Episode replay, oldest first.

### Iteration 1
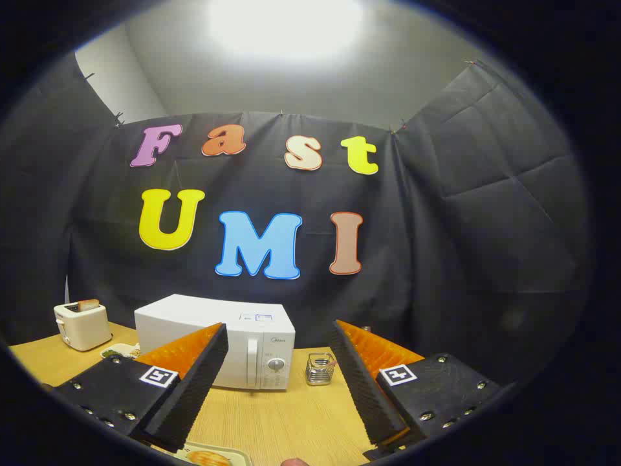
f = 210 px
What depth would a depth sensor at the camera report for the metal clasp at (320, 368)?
46.6 centimetres.

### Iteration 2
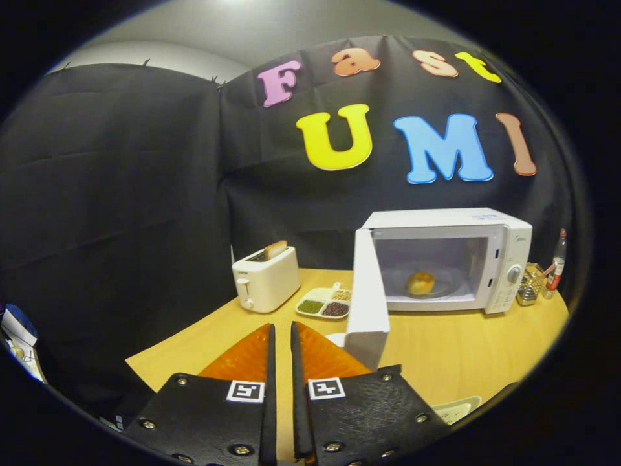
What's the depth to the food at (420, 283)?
44.5 centimetres.
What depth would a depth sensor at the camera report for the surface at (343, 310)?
49.6 centimetres.
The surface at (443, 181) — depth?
64.3 centimetres.
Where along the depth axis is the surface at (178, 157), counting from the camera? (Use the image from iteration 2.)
69.2 centimetres.
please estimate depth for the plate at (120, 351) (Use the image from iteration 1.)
35.3 centimetres.
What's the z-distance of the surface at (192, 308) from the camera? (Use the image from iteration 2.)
73.9 centimetres.
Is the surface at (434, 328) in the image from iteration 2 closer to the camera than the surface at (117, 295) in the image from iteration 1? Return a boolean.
True
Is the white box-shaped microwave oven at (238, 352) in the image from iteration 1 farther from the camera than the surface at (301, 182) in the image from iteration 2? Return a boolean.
False
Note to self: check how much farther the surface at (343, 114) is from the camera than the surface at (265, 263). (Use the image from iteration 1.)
106.5 centimetres.
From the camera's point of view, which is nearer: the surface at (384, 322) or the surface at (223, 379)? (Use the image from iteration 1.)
The surface at (223, 379).
